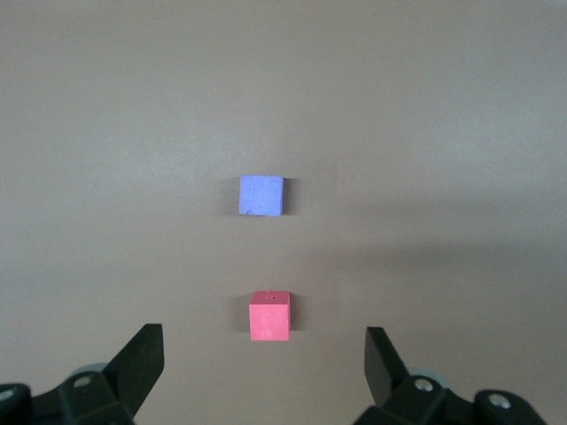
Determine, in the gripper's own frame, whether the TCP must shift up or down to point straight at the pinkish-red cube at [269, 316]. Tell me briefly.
Go down.
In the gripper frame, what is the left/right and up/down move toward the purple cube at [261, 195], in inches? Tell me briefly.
You'd move 1.0 in left and 2.5 in up.
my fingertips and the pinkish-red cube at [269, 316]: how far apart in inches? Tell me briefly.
Distance is 14.8 in.
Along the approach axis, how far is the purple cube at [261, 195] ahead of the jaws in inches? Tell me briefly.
Around 13.8 in forward.
